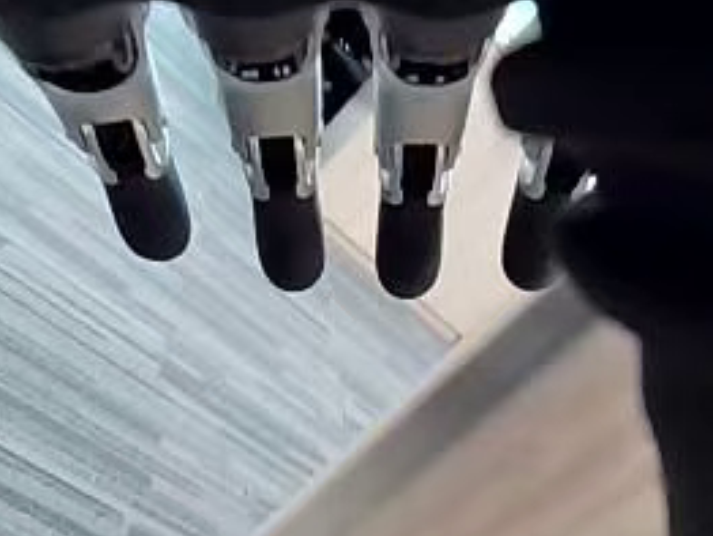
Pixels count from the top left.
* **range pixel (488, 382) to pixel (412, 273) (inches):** 3
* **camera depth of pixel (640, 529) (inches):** 4
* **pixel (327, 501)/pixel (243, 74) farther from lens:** pixel (243, 74)
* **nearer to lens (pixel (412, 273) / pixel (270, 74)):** pixel (270, 74)
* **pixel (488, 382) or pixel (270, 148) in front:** pixel (488, 382)
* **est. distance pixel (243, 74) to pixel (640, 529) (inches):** 4
